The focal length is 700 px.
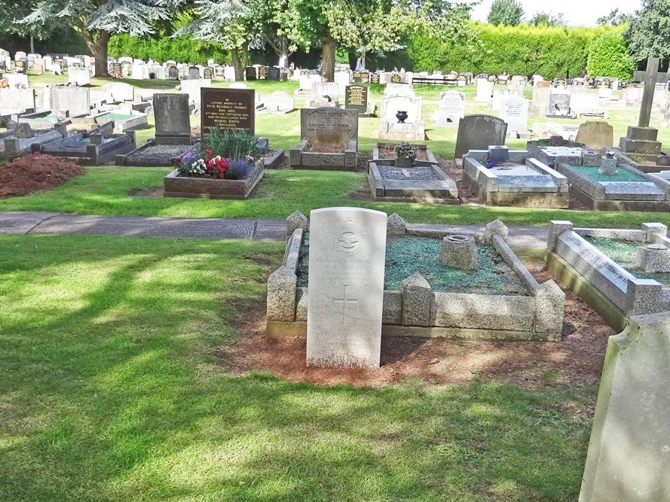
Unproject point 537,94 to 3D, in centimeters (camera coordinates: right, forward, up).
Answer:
(953, 3255, 737)

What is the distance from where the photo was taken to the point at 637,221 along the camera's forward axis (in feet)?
42.1

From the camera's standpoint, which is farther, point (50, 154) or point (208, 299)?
point (50, 154)

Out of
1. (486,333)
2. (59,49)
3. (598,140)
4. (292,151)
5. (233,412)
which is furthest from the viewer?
(59,49)

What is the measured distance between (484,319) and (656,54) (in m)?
61.1

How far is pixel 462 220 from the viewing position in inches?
487

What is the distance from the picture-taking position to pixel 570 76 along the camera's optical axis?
5958 cm

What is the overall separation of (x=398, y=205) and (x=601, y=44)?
49.9 m

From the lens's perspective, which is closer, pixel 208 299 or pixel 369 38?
pixel 208 299

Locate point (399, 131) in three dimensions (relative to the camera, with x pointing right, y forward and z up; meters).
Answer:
(2.26, 24.53, 4.23)

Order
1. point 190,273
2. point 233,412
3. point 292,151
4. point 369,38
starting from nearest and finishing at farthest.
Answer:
point 233,412 → point 190,273 → point 292,151 → point 369,38

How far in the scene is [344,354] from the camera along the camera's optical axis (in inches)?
243

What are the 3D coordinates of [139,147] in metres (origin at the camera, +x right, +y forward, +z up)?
(-5.28, 18.91, 2.79)

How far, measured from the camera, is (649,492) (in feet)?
11.2

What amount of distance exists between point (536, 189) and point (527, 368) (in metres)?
8.60

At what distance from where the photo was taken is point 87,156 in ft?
57.9

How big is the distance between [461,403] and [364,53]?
4593 cm

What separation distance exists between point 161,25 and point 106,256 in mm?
39571

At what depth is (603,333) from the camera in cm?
738

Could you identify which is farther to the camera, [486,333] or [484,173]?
[484,173]

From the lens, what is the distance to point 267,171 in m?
16.7

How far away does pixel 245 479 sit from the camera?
14.5 ft

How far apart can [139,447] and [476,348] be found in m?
3.45
